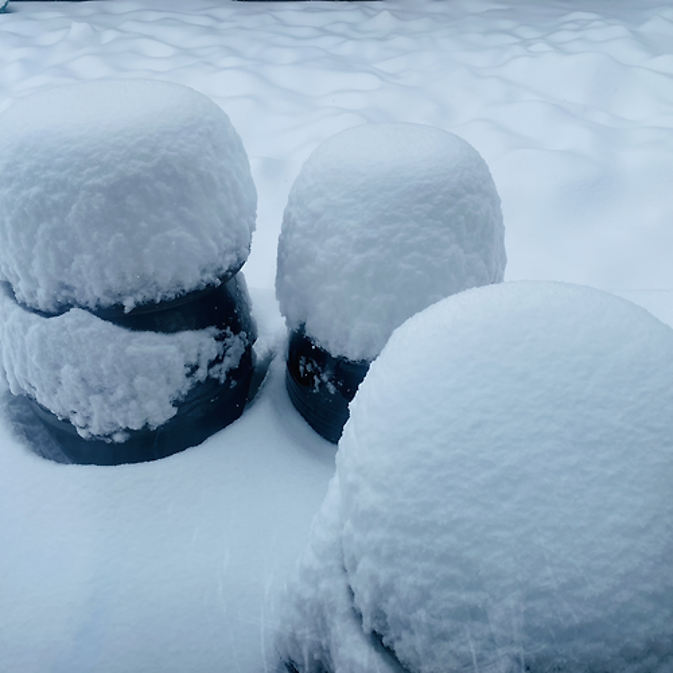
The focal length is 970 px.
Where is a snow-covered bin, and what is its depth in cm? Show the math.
Pixel: (376, 251)
Opposite edges: (292, 399), (446, 132)
Size in the image = √((446 - 292)² + (399 - 132)²) = 308 px
True size ≈ 65.0 cm
Distance from the camera = focal length × true size / size in the image = 970 × 65.0 / 308 = 204.7 cm
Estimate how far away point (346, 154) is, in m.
2.09
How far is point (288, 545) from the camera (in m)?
2.00
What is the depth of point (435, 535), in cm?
147.4
